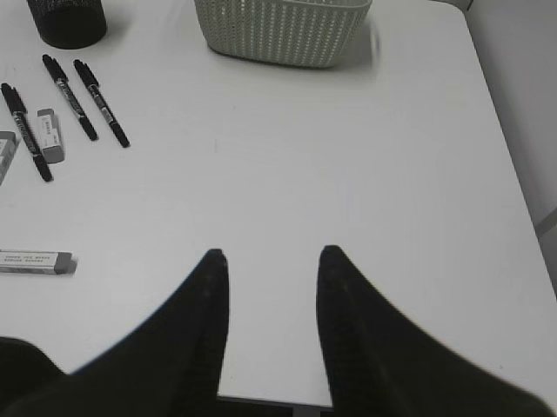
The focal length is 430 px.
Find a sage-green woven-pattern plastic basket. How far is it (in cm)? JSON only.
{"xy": [289, 32], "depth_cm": 46.1}
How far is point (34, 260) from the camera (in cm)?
32.4
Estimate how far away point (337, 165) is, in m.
0.424
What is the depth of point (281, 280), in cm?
34.6
